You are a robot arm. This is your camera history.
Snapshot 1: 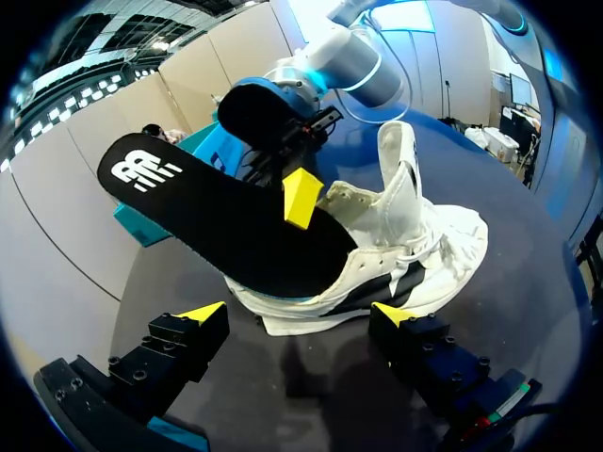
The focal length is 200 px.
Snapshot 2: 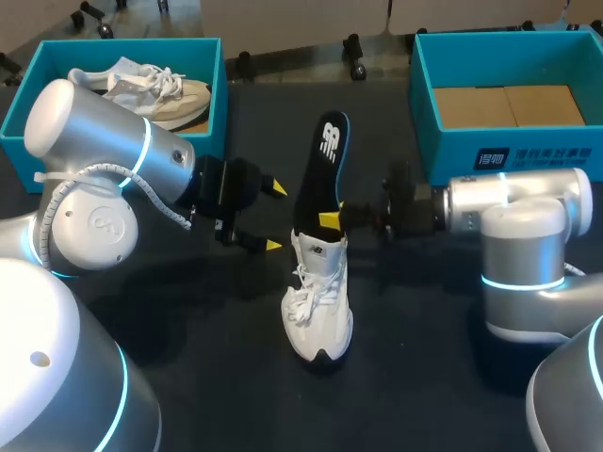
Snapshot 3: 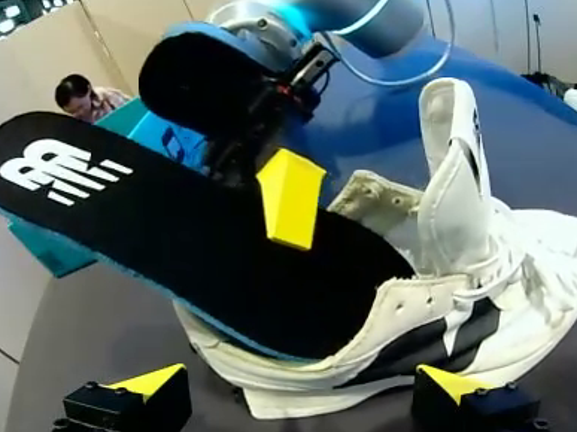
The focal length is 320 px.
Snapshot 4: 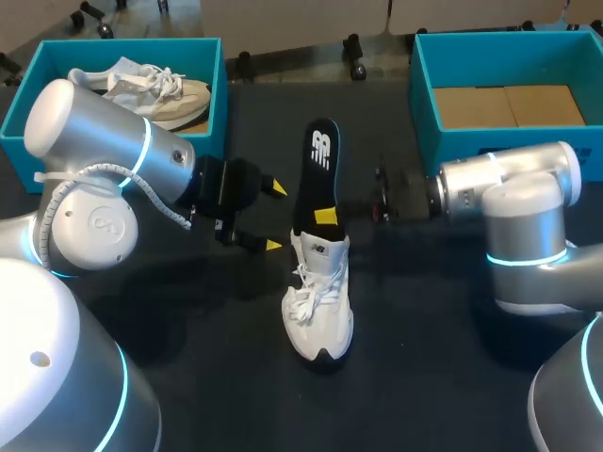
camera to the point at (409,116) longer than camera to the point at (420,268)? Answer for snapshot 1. Yes.
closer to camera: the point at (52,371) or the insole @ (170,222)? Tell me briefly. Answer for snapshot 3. I'd say the insole @ (170,222).
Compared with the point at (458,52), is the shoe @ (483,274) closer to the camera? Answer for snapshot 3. Yes.
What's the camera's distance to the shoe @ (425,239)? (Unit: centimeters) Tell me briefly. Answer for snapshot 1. Estimated at 13.2 cm.
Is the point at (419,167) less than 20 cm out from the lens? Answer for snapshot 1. No.
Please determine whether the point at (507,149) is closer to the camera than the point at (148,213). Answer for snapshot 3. No.
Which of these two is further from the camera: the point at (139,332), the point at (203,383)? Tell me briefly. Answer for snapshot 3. The point at (139,332) sits farther back.
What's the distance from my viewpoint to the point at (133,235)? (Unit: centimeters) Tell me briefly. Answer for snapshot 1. 40.0 cm or so.
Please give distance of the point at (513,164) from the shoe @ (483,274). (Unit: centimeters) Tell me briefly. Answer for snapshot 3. Estimated: 25.6 cm.
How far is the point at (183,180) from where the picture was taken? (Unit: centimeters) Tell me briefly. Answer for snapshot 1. The camera is 10.6 cm from the point at (183,180).
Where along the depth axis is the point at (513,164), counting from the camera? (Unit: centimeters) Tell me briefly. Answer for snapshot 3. It's roughly 29.5 cm from the lens.
